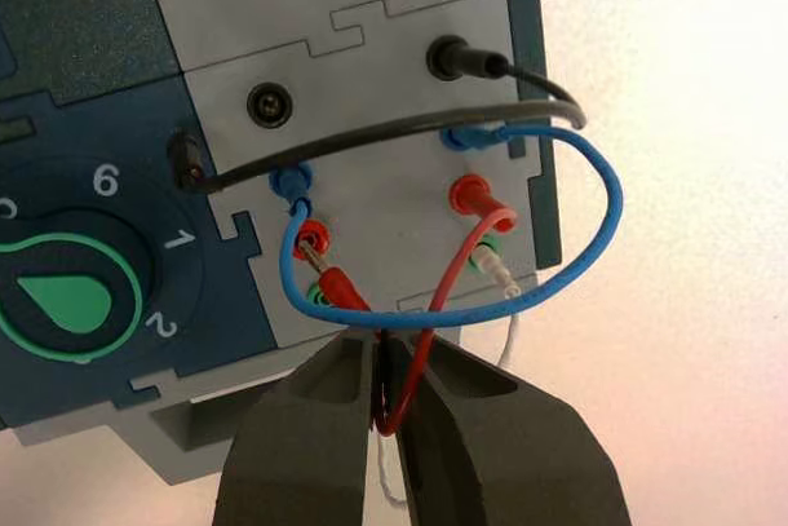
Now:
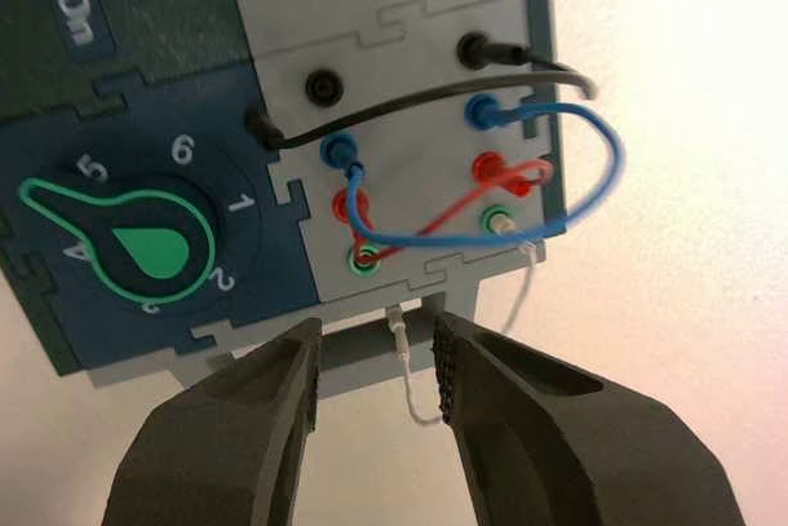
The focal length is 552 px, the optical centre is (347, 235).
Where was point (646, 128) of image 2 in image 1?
[654, 135]
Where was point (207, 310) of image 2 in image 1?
[147, 360]
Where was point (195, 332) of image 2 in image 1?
[135, 384]
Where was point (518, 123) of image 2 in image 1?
[502, 144]
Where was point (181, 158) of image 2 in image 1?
[105, 190]
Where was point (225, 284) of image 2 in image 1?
[166, 331]
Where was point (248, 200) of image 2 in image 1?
[187, 236]
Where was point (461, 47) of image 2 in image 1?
[432, 53]
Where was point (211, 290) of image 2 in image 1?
[148, 338]
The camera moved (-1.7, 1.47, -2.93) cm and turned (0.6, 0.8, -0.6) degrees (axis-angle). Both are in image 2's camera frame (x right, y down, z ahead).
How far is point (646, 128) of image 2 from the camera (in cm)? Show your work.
Same point in image 1: (654, 135)
Lens distortion: small
Without the rotation = (654, 135) rotated by (-0.6, -0.8, 0.6) degrees = (644, 145)
Shift in y = 145 - 128 = 17 px
Pixels from centre = 145 - 235 = -90 px
Depth = (focal length * move down - pixels from centre * move ahead) / shift = (552 * 1.47 - (-90) * (-2.93)) / 17 = (811.44 - 263.7) / 17 = 547.74 / 17 = 32.2 cm
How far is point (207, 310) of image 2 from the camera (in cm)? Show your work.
Same point in image 1: (147, 360)
Lens distortion: small
Without the rotation = (147, 360) rotated by (-0.6, -0.8, 0.6) degrees = (136, 365)
Shift in x = 136 - 207 = -71 px
Pixels from centre = 136 - 347 = -211 px
Depth = (focal length * move right - pixels from centre * move ahead) / shift = (552 * (-1.7) - (-211) * (-2.93)) / (-71) = (-938.4 - 618.23) / (-71) = -1556.63 / (-71) = 21.9 cm
